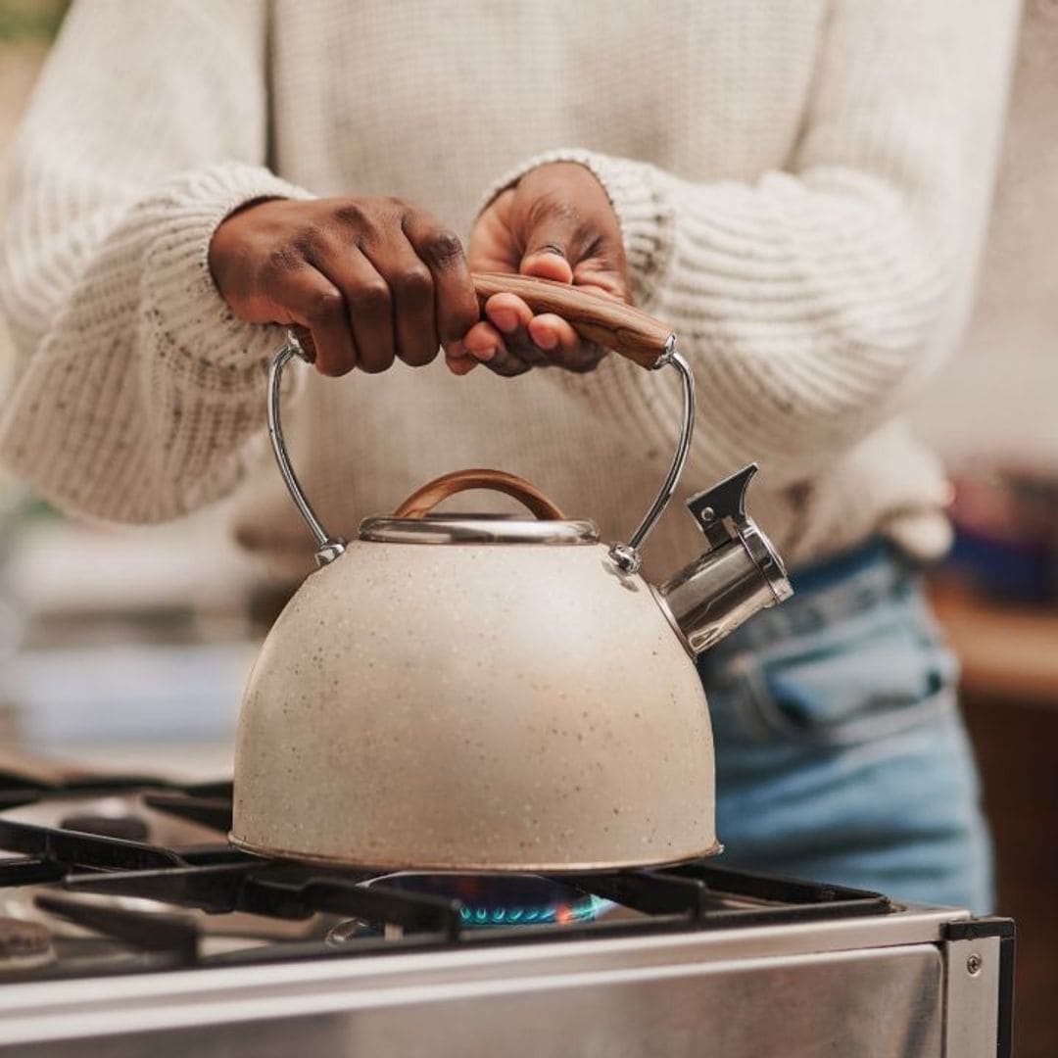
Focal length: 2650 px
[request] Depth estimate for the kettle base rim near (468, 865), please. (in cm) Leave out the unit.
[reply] 101.2
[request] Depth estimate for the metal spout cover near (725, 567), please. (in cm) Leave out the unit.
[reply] 111.4
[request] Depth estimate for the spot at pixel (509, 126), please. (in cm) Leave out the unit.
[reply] 145.2
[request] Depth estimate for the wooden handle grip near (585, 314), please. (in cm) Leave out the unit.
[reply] 107.0
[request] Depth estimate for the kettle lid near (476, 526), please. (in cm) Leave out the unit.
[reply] 105.8
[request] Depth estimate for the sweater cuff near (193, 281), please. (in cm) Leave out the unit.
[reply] 117.9
